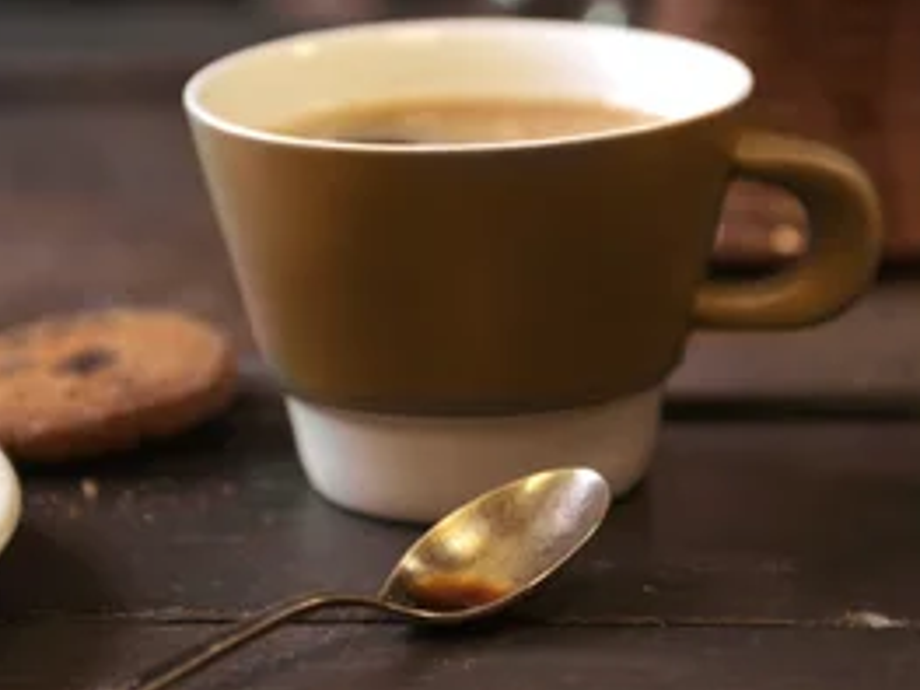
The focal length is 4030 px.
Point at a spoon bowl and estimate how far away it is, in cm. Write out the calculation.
Pixel: (498, 548)
Edge pixels: (386, 607), (606, 485)
Span in pixels = sqrt((606 - 386)**2 + (607 - 485)**2) = 252 px
True span ~ 3.6 cm
Distance from the camera = focal length * true span / span in pixels = 4030 * 3.6 / 252 = 57.6 cm
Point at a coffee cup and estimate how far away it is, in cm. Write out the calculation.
Pixel: (494, 243)
Edge pixels: (229, 250), (879, 222)
Span in pixels = sqrt((879 - 229)**2 + (250 - 222)**2) = 651 px
True span ~ 9.6 cm
Distance from the camera = focal length * true span / span in pixels = 4030 * 9.6 / 651 = 59.4 cm
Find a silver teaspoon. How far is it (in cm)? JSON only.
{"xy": [418, 590], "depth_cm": 56.8}
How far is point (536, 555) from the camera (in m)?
0.572
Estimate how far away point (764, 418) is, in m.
0.652
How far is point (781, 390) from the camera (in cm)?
66.3
